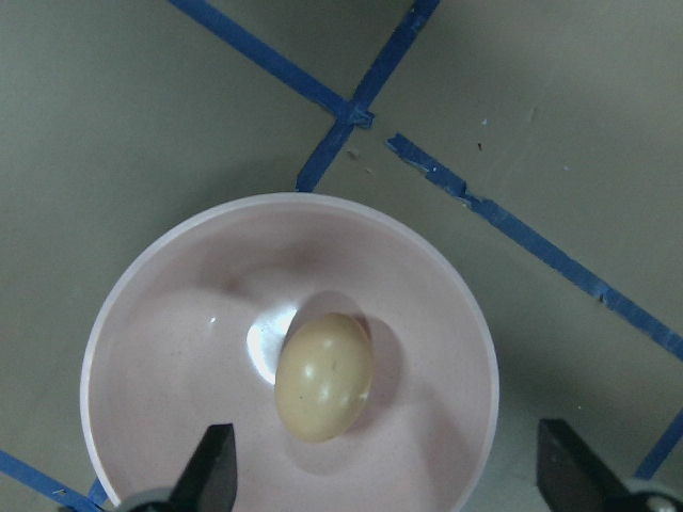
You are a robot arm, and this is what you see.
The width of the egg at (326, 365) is 0.04 m.
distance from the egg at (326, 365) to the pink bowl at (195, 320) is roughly 0.06 m
